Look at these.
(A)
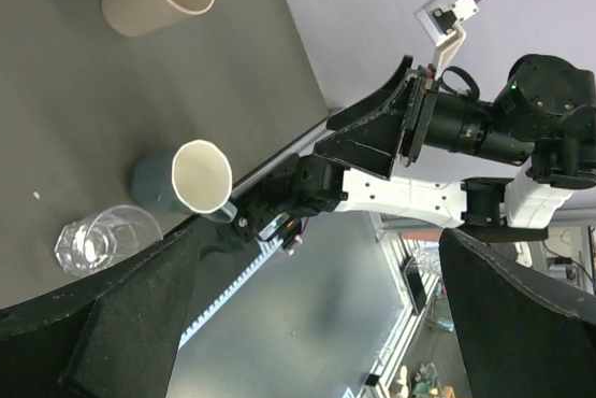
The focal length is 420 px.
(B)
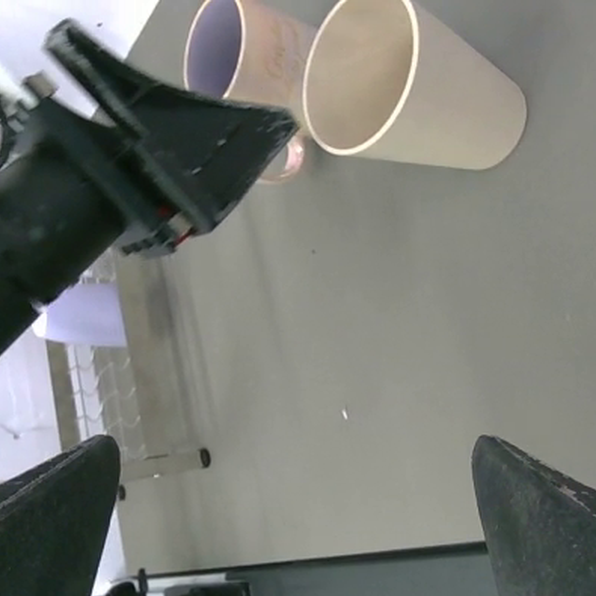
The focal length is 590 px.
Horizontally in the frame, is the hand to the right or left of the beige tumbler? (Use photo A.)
Right.

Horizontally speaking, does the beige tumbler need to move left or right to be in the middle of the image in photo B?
Left.

